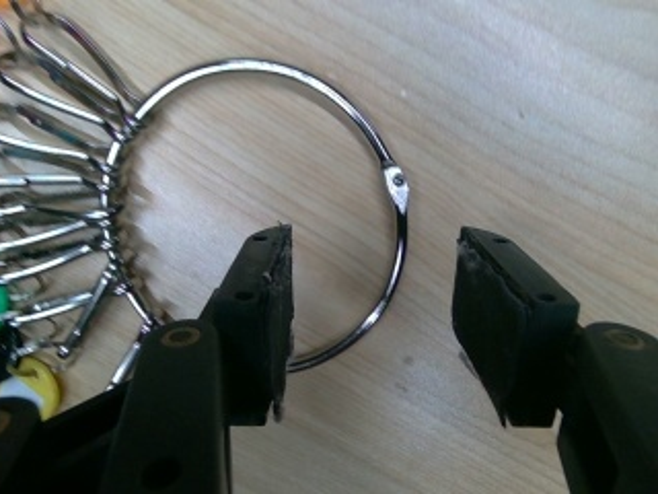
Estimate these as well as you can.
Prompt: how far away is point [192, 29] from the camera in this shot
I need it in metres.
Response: ~0.120m

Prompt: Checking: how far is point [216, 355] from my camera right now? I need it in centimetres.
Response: ~6.6cm

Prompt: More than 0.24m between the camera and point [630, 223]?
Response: Nope

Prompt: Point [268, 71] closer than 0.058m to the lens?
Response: Nope

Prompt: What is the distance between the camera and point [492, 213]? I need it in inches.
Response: ~5.0in

